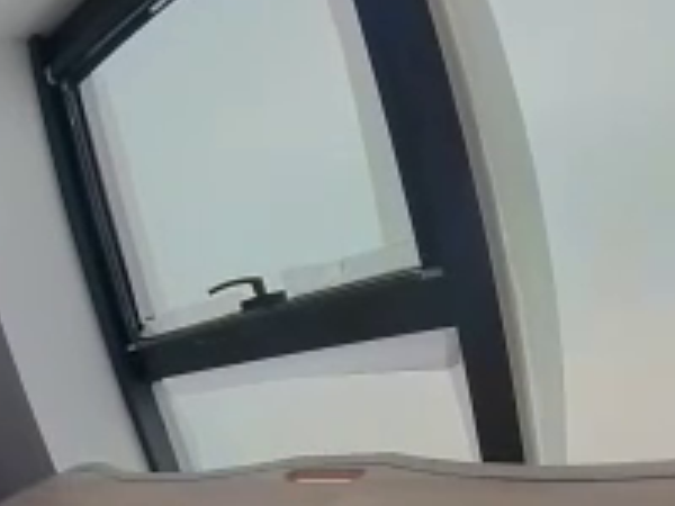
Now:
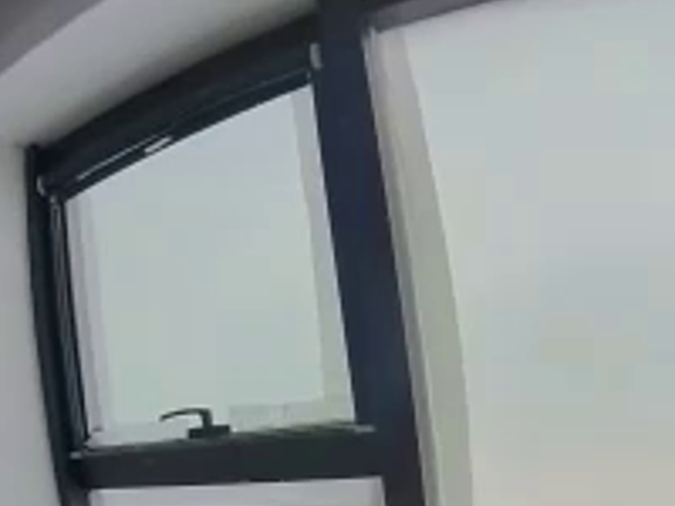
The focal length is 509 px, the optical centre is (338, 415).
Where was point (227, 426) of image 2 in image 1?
[282, 292]
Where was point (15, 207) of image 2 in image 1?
[26, 103]
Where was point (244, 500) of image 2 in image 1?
[309, 370]
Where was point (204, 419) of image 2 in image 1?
[256, 289]
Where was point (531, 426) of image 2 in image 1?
[621, 257]
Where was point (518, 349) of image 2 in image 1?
[599, 167]
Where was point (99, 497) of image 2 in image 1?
[161, 386]
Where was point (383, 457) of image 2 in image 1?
[455, 303]
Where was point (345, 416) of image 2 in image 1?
[409, 263]
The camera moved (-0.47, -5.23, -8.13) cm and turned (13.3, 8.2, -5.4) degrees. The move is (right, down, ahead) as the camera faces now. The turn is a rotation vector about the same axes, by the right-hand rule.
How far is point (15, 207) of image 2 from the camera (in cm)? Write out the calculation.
Match in image 1: (26, 103)
Lens distortion: too large to triangulate
Depth: about 116.0 cm
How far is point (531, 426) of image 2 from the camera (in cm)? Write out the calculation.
Match in image 1: (621, 257)
Lens distortion: too large to triangulate
Depth: about 89.6 cm
